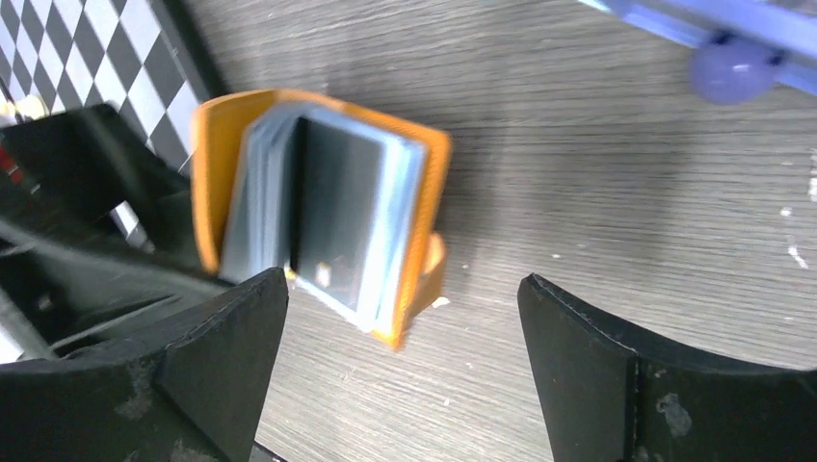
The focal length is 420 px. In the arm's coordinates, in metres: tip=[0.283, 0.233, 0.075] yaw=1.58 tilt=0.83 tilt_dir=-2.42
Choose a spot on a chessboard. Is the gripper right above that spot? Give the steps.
Chessboard: at (115, 52)
Where the gripper would land: (429, 264)
Error right in the image ≈ -0.274 m
Error up in the image ≈ 0.097 m
Image right, in the arm's axes = (cos(yaw), sin(yaw)) = (cos(1.58), sin(1.58)) = (-0.009, 1.000)
Image up, in the arm's axes = (-sin(yaw), cos(yaw)) = (-1.000, -0.009)
Move = error right · image right + error up · image up = -0.274 · (-0.009, 1.000) + 0.097 · (-1.000, -0.009) = (-0.095, -0.275) m
Target = tip + move = (0.283, 0.233) + (-0.095, -0.275) = (0.188, -0.042) m
Length of the move = √((-0.095)² + (-0.275)²) = 0.291 m
Lined up (within 0.02 m)? 0.291 ≥ 0.02, so no
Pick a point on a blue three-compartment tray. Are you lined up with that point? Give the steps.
Blue three-compartment tray: at (767, 33)
Where the gripper would land: (429, 264)
Error right in the image ≈ 0.087 m
Error up in the image ≈ 0.071 m
Image right, in the arm's axes = (cos(yaw), sin(yaw)) = (cos(1.58), sin(1.58)) = (-0.009, 1.000)
Image up, in the arm's axes = (-sin(yaw), cos(yaw)) = (-1.000, -0.009)
Move = error right · image right + error up · image up = 0.087 · (-0.009, 1.000) + 0.071 · (-1.000, -0.009) = (-0.072, 0.086) m
Target = tip + move = (0.283, 0.233) + (-0.072, 0.086) = (0.211, 0.319) m
Length of the move = √((-0.072)² + 0.086²) = 0.112 m
Lined up (within 0.02 m)? 0.112 ≥ 0.02, so no
